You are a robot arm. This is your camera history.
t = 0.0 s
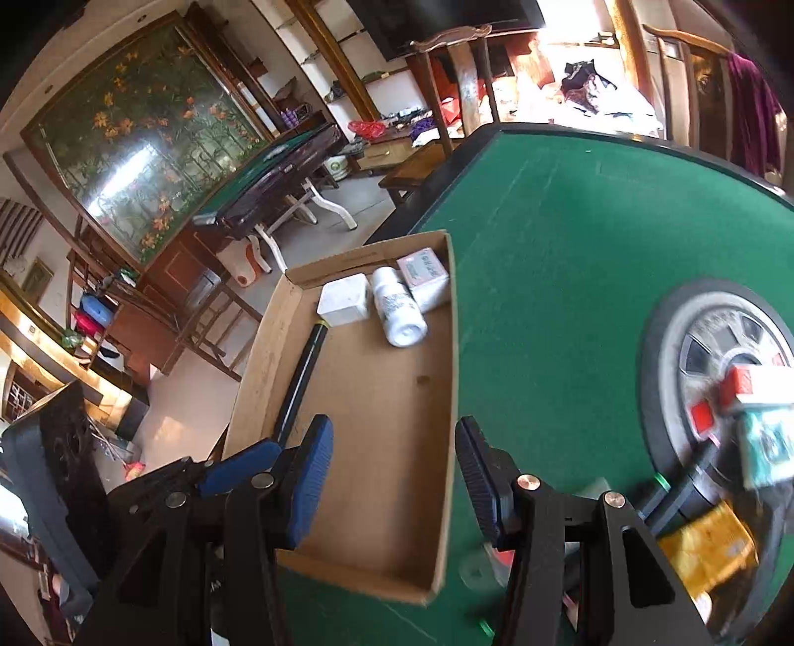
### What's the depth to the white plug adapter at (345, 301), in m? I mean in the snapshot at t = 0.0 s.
0.290

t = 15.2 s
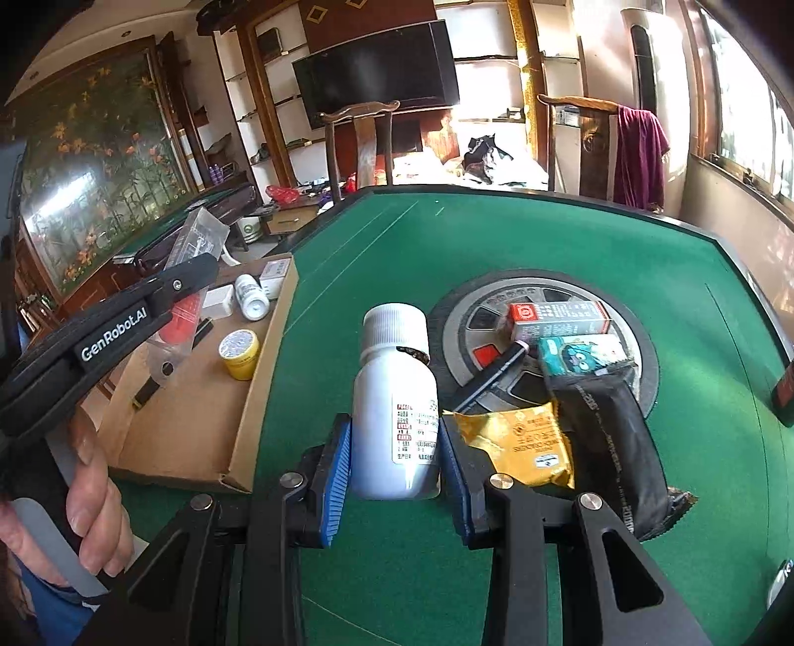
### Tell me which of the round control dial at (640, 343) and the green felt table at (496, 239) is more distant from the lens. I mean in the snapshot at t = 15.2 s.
green felt table

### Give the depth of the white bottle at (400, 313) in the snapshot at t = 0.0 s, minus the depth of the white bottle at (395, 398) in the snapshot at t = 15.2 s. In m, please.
0.136

